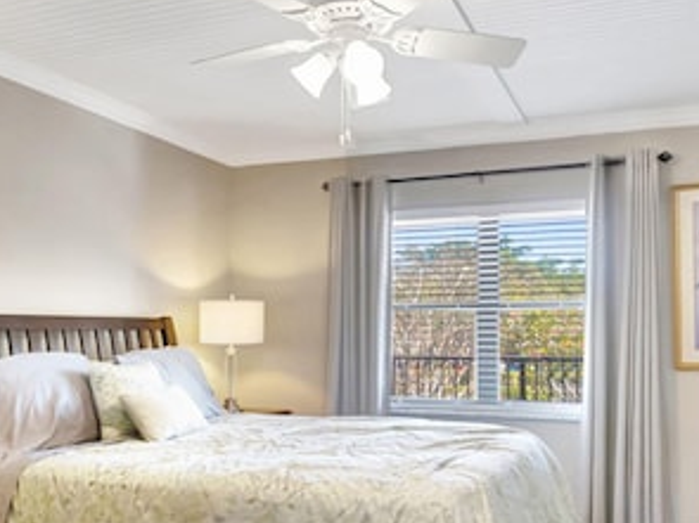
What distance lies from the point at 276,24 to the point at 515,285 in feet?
7.61

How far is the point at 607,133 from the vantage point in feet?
14.4

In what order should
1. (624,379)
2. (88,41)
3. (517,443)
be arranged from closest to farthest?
(517,443) < (88,41) < (624,379)

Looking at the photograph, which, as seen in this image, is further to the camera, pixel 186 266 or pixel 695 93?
pixel 186 266

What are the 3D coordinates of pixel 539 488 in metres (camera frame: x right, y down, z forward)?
(0.74, 0.88, 2.71)

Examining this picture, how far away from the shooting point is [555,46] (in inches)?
131

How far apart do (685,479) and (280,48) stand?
3277mm

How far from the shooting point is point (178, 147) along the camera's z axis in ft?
16.1

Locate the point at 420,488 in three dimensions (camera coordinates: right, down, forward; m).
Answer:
(0.21, 0.67, 2.06)

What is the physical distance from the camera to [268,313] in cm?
525

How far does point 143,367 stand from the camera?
3.47m

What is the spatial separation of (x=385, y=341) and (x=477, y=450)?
2.16m

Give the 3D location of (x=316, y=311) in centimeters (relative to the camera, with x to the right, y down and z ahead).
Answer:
(-22, 36, 509)

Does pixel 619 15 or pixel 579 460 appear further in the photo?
pixel 579 460

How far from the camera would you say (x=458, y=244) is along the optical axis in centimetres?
482

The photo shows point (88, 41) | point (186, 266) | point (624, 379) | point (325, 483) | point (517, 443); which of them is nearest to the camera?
point (325, 483)

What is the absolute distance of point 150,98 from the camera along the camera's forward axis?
4223mm

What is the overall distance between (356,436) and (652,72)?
2.32 meters

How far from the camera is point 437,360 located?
480 cm

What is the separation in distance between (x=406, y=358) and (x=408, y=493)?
2.84 m

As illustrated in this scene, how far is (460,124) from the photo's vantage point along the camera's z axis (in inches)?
181

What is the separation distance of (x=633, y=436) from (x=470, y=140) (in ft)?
6.89
